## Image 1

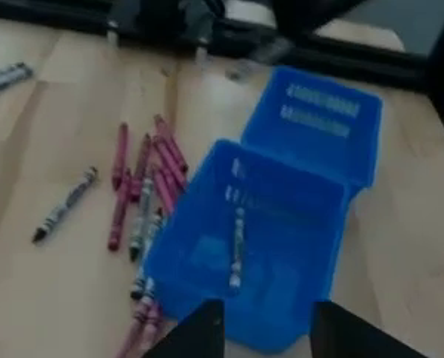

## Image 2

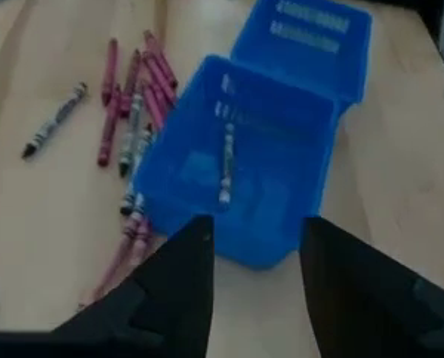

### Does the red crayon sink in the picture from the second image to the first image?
yes

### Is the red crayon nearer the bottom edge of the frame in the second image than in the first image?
no

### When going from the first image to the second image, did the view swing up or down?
down

